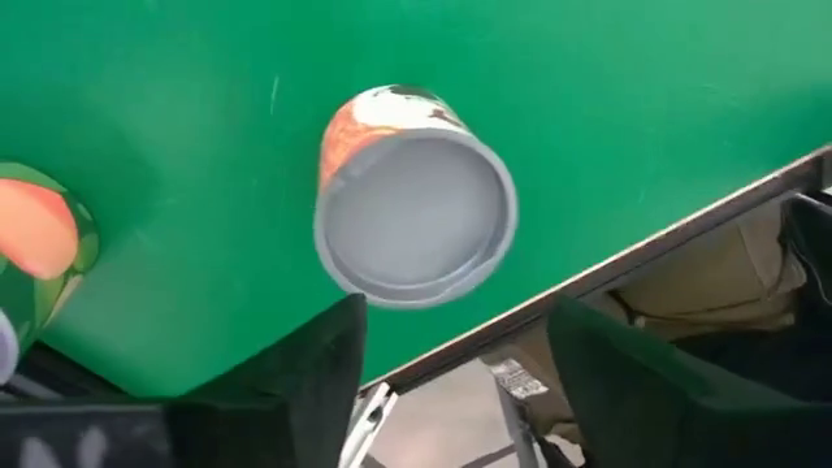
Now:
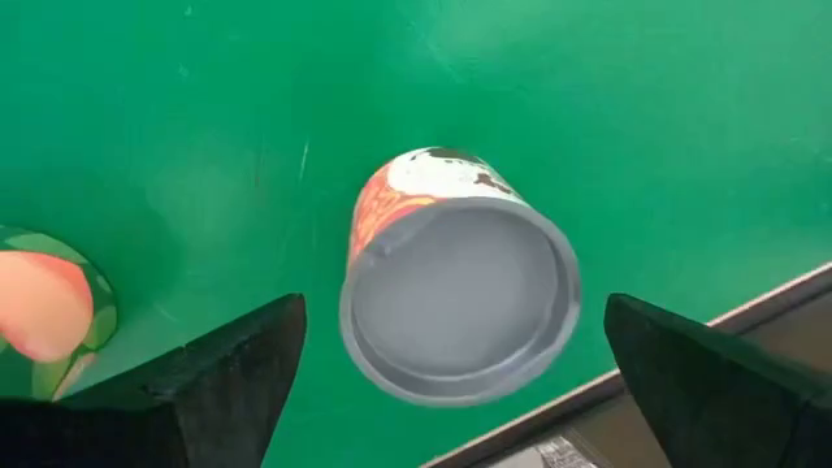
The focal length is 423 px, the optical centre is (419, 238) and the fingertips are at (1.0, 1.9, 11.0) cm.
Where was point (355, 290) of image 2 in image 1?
[327, 211]
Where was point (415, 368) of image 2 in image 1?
[379, 278]
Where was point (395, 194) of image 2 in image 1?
[360, 126]
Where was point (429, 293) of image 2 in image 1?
[390, 213]
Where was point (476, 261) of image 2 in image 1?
[430, 186]
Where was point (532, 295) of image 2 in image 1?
[476, 216]
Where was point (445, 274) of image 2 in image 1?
[404, 197]
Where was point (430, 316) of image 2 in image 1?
[392, 234]
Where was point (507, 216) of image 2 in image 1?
[457, 146]
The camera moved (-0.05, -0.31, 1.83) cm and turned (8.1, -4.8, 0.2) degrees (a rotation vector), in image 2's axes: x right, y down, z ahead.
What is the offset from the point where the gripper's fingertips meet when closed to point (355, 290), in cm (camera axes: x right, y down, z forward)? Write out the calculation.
Match in image 1: (327, 211)
Lens distortion: small
Without the rotation = (327, 211) rotated by (-8.1, 4.8, -0.2) degrees = (364, 271)
Shift in y = 271 − 290 = -19 px
Pixels from centre = 271 − 238 = 33 px
Depth = (focal length × move down − pixels from centre × move ahead) / shift = (423 × (-0.31) − 33 × 1.83) / (-19) = (-131.13 − 60.39) / (-19) = -191.52 / (-19) = 10.1 cm
Right of the camera = (x − centre x) × depth / focal length = (355 − 419) × 10.1 / 423 = -1.5 cm
Down from the camera = (y − centre y) × depth / focal length = (290 − 238) × 10.1 / 423 = 1.2 cm
From the fingertips = (right, down, depth) − fingertips = (-1.5, 1.2, 10.1) − (1.0, 1.9, 11.0) = (-2.5, -0.7, -0.9) cm
Is that point where the fingertips would close? maybe
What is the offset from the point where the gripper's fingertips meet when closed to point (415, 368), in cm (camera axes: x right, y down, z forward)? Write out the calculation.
Match in image 1: (379, 278)
Lens distortion: small
Without the rotation = (379, 278) rotated by (-8.1, 4.8, -0.2) degrees = (414, 339)
Shift in y = 339 − 368 = -29 px
Pixels from centre = 339 − 238 = 101 px
Depth = (focal length × move down − pixels from centre × move ahead) / shift = (423 × (-0.31) − 101 × 1.83) / (-29) = (-131.13 − 184.83) / (-29) = -315.96 / (-29) = 10.9 cm
Right of the camera = (x − centre x) × depth / focal length = (415 − 419) × 10.9 / 423 = -0.1 cm
Down from the camera = (y − centre y) × depth / focal length = (368 − 238) × 10.9 / 423 = 3.3 cm
From the fingertips = (right, down, depth) − fingertips = (-0.1, 3.3, 10.9) − (1.0, 1.9, 11.0) = (-1.1, 1.4, -0.1) cm
Is that point where the fingertips would close? maybe
